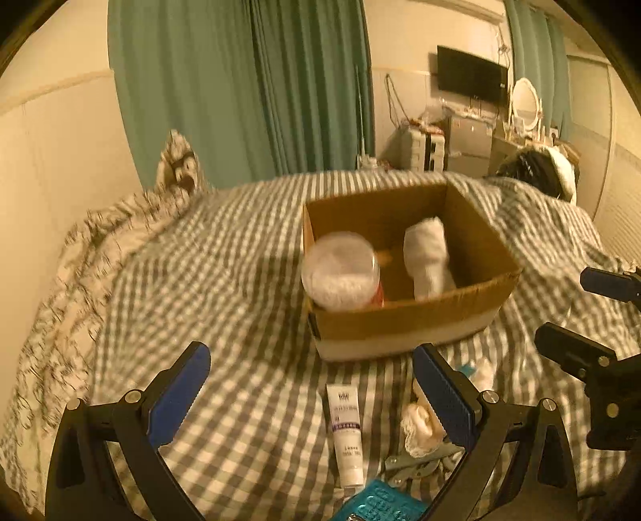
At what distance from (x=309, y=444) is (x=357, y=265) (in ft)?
0.550

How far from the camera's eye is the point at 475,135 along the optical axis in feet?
4.414

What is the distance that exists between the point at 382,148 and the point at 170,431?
2.300m

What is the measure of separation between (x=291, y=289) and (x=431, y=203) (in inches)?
9.64

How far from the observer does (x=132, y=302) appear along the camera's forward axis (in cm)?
30.3

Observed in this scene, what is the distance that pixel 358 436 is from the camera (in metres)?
0.189

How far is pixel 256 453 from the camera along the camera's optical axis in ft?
0.503

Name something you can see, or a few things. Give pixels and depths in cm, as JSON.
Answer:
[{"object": "plastic jar", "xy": [341, 271], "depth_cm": 19.9}, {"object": "cardboard box", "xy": [405, 321], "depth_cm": 20.2}]

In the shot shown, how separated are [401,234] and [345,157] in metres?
1.984

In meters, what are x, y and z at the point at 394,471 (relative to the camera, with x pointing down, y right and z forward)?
(0.182, 0.077, 0.165)

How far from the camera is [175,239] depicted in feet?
1.348

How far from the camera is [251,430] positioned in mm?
173

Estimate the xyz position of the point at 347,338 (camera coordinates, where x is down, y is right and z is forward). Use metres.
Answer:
(0.058, 0.033, 0.219)

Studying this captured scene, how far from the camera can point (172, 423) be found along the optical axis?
64mm

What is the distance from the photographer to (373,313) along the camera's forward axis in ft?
0.635

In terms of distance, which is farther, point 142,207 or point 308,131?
point 308,131

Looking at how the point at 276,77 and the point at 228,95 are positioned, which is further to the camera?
the point at 276,77

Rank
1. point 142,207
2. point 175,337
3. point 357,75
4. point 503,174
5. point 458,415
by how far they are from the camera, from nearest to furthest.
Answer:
point 458,415
point 175,337
point 142,207
point 503,174
point 357,75
